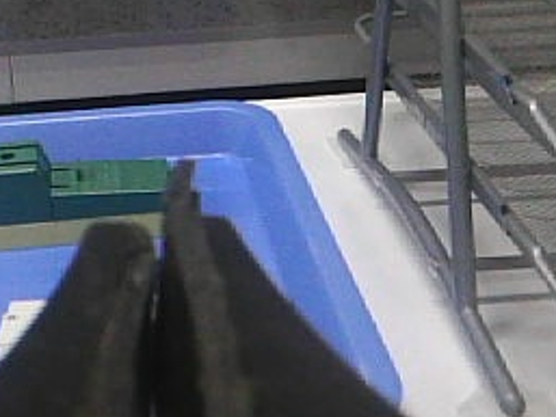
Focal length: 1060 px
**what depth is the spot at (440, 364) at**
496 mm

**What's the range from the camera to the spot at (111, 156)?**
671 mm

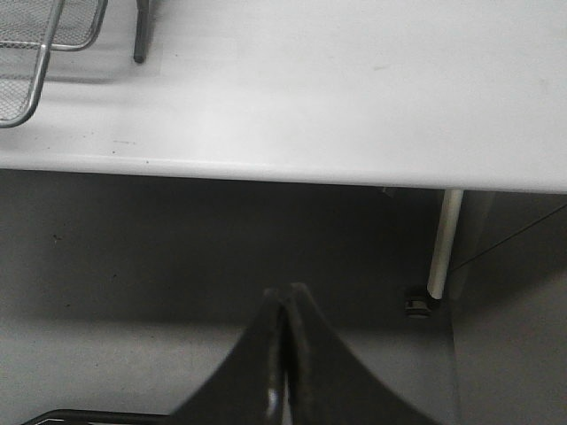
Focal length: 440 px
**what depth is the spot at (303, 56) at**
452 mm

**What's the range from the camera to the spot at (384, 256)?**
1145 mm

